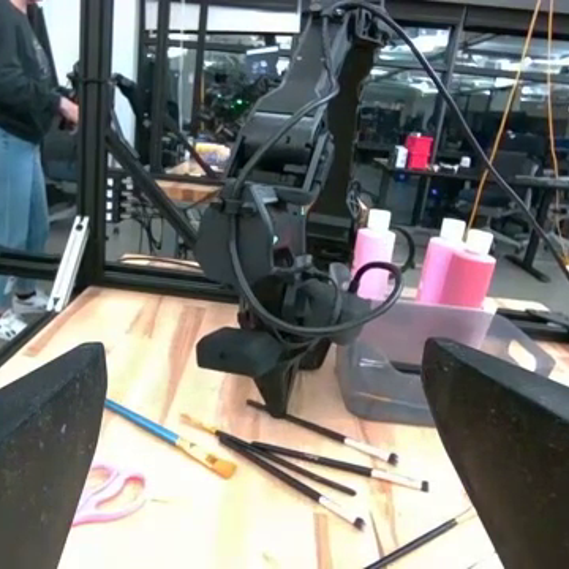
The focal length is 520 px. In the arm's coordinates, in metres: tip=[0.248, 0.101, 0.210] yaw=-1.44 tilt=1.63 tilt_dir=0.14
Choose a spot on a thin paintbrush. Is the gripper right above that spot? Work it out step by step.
Thin paintbrush: pixel (204, 457)
Going straight down, the gripper lands: below the image
Gap right in the image ~ -0.023 m
Gap up in the image ~ 0.269 m
Image right, in the arm's axes = (cos(yaw), sin(yaw)) = (cos(-1.44), sin(-1.44)) = (0.130, -0.991)
Image up, in the arm's axes = (-sin(yaw), cos(yaw)) = (0.991, 0.130)
Move = gap right * image right + gap up * image up = -0.023 * (0.130, -0.991) + 0.269 * (0.991, 0.130) = (0.264, 0.058) m
Goal = tip + move = (0.248, 0.101) + (0.264, 0.058) = (0.512, 0.159) m
Distance to move = sqrt(0.264**2 + 0.058**2) = 0.270 m
Lined up (within 0.02 m)? 0.270 >= 0.02, so no
